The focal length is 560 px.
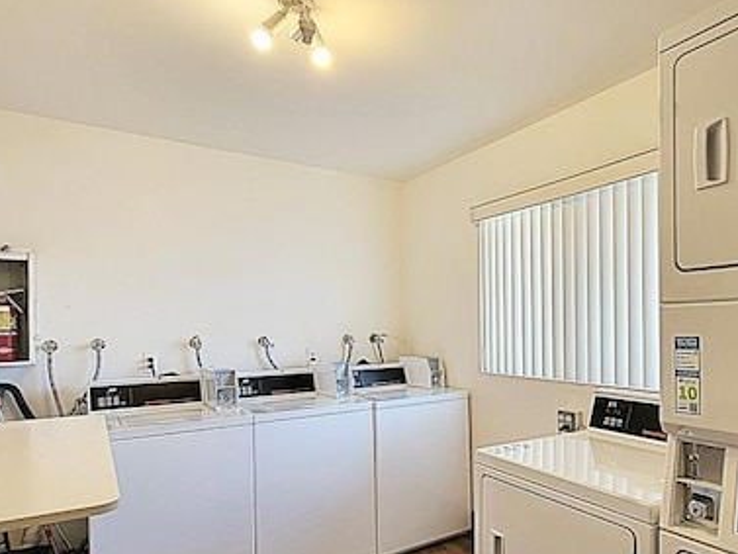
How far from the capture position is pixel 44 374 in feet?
10.4

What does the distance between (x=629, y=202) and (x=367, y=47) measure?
4.18 ft

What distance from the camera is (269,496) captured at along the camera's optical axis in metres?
2.86

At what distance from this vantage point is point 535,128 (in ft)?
9.87

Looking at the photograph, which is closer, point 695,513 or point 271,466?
point 695,513

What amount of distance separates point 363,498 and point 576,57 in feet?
8.02

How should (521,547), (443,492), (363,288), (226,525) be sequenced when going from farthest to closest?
(363,288) → (443,492) → (226,525) → (521,547)

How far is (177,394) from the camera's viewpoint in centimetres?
326

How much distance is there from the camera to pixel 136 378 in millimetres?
3245

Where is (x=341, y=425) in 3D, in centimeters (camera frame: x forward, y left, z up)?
(308, 13, -82)

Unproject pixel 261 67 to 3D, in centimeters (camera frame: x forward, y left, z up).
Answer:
(254, 41, 85)

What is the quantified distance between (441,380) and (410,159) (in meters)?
1.47

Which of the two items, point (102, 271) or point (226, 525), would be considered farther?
point (102, 271)

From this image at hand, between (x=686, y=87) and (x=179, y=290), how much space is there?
2.95 metres

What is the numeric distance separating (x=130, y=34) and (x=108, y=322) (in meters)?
1.59

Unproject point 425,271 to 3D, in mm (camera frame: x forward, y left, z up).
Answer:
(3995, -427, 30)

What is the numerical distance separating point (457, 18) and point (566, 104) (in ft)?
3.09

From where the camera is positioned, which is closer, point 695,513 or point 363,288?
point 695,513

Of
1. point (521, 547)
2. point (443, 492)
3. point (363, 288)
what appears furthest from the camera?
point (363, 288)

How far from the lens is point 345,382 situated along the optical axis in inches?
139

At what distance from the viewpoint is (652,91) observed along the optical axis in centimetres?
228

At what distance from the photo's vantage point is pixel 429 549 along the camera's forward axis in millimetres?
3261

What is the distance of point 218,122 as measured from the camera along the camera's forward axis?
10.5ft
